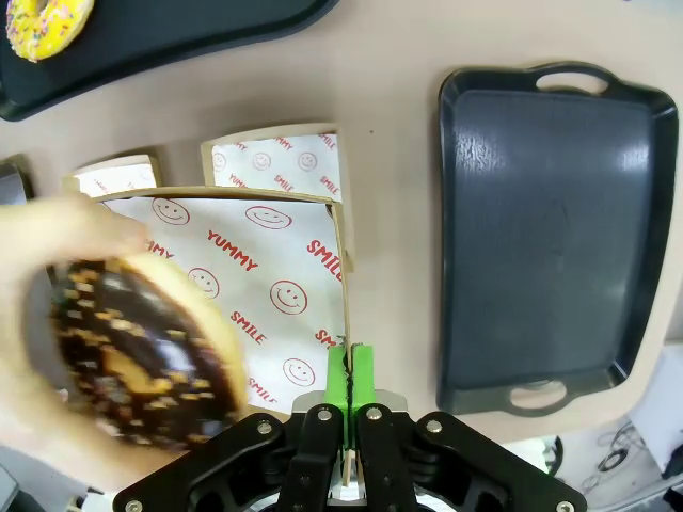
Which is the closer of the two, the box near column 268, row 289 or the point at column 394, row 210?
The box near column 268, row 289
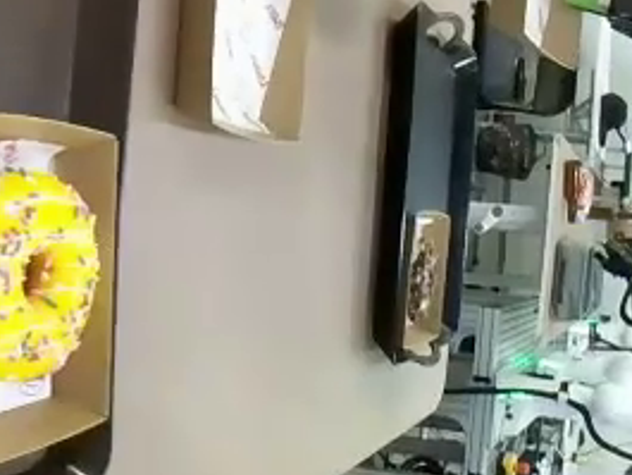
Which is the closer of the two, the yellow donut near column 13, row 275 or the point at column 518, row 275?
The yellow donut near column 13, row 275
